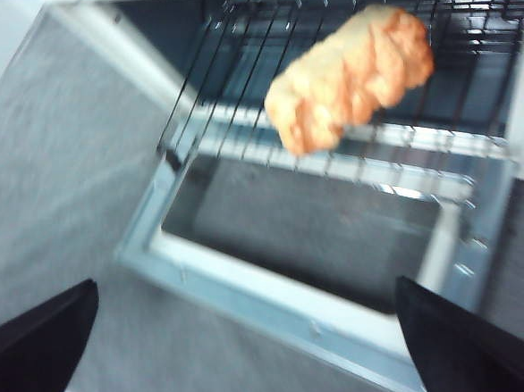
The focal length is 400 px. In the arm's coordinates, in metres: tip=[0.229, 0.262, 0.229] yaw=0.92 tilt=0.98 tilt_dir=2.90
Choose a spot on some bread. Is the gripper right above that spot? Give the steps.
Bread: pixel (350, 75)
Where the gripper would land: (382, 355)
Gap right in the image: about 0.025 m, after correcting for the viewing angle (in raw pixels, the point is left of the landing spot)
Gap up in the image: about 0.140 m
Image right, in the arm's axes = (cos(yaw), sin(yaw)) = (cos(0.92), sin(0.92)) = (0.606, 0.796)
Image up, in the arm's axes = (-sin(yaw), cos(yaw)) = (-0.796, 0.606)
Move = gap right * image right + gap up * image up = 0.025 * (0.606, 0.796) + 0.140 * (-0.796, 0.606) = (-0.096, 0.105) m
New position = tip + move = (0.229, 0.262) + (-0.096, 0.105) = (0.133, 0.367) m
Distance to move = sqrt((-0.096)^2 + 0.105^2) = 0.142 m
Lined up (within 0.02 m)? 0.142 >= 0.02, so no
